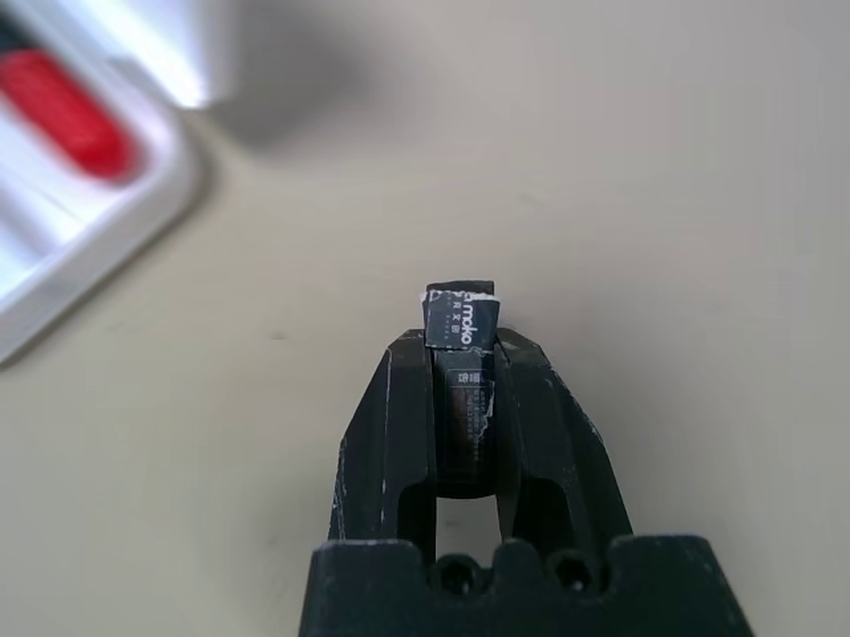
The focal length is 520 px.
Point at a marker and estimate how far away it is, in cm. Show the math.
Location: (43, 92)
Edge pixels: (33, 124), (74, 82)
Size in pixels = √((74 − 33)² + (124 − 82)²) = 59 px
Physical size ≈ 1.4 cm
Depth = focal length × physical size ÷ size in pixels = 520 × 1.4 ÷ 59 = 12.3 cm
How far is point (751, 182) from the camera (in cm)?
15.3
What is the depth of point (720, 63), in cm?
15.9
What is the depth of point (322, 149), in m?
0.14
